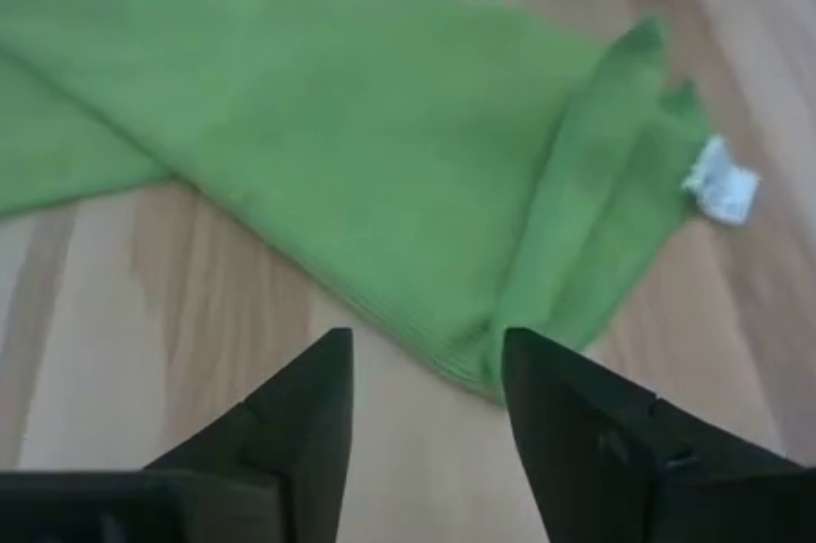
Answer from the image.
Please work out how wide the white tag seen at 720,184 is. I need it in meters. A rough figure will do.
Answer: I'd estimate 0.03 m.
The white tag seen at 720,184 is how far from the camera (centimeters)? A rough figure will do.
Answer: That's 20 cm.
